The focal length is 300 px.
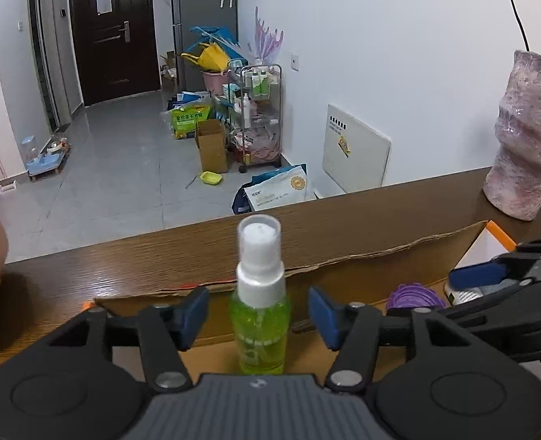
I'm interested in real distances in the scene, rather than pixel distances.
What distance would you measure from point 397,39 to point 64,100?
3657 millimetres

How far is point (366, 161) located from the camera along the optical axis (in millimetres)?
1083

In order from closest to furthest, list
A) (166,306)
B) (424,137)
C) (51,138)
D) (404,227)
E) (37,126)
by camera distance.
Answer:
(166,306) → (404,227) → (424,137) → (37,126) → (51,138)

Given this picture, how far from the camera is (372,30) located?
86.2cm

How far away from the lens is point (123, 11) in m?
2.999

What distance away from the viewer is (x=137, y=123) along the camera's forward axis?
9.131 feet

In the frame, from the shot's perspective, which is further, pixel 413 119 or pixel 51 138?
pixel 51 138

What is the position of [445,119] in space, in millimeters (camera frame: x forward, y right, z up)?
(700, 489, 278)

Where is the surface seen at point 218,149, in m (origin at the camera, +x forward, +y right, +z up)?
(1.834, -0.322, 0.441)

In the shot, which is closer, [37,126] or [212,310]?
[212,310]

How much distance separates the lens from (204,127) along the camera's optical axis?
6.432 ft

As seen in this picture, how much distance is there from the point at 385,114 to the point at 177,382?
105.1 cm

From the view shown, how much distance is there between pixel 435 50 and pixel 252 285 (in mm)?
863

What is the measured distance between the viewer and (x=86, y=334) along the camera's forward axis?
3.06 inches

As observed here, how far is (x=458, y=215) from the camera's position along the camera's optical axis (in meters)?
0.351

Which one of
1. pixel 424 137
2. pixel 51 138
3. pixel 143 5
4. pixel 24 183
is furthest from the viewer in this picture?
pixel 143 5

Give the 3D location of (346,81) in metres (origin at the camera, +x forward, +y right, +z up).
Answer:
(1.094, 0.312, 0.555)

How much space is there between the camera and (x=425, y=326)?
0.261 feet

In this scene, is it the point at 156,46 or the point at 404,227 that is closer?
the point at 404,227

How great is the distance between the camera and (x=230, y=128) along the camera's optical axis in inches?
78.69

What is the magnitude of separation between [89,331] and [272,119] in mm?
1865

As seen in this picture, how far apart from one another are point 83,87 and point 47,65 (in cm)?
106.5

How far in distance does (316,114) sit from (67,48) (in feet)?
12.004
